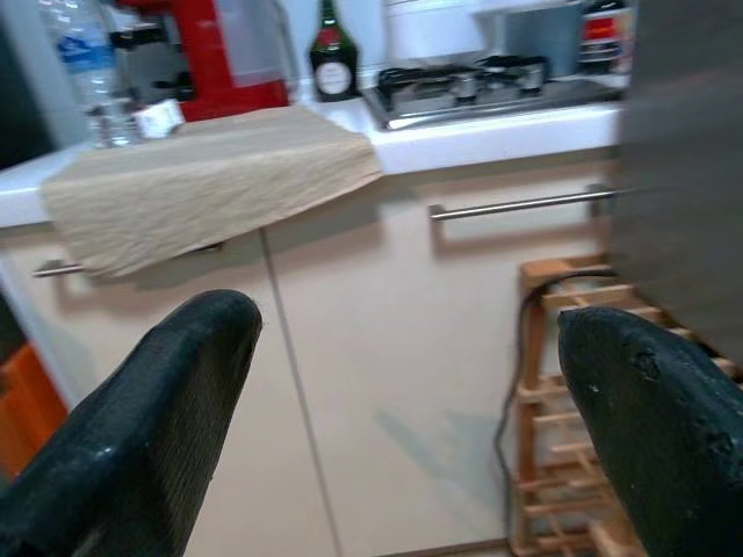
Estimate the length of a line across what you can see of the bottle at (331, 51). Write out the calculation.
Actual span ≈ 8.9 cm
Endpoints: (310, 51), (358, 51)
Span in pixels = 358 − 310 = 48 px
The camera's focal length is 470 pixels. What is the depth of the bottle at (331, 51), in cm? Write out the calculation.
Depth = focal length × actual span ÷ span in pixels = 470 × 8.9 ÷ 48 = 87.1 cm
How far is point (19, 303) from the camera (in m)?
0.521
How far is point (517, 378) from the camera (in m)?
0.611
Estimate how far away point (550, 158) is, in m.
0.502
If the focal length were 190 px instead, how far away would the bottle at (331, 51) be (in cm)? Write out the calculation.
Depth = focal length × actual span ÷ span in pixels = 190 × 8.9 ÷ 48 = 35.2 cm
